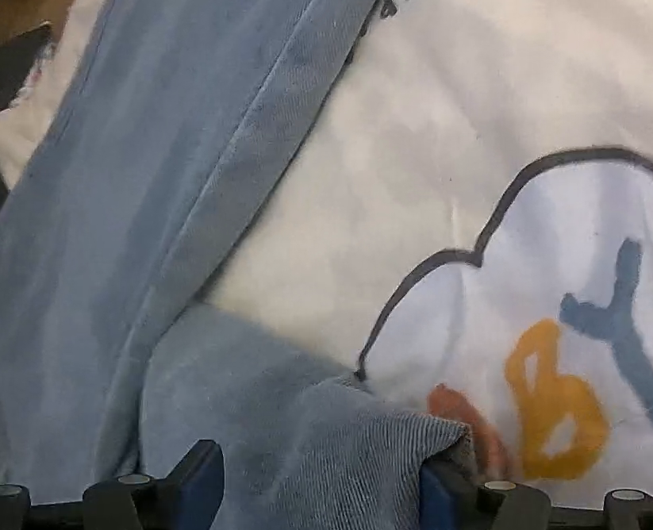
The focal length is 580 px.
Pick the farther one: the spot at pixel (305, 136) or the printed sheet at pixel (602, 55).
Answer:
spot at pixel (305, 136)
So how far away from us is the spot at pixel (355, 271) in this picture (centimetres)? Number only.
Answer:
20.2
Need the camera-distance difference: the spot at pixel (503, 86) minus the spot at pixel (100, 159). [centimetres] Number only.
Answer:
-16.3
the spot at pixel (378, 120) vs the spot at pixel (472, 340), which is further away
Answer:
spot at pixel (378, 120)
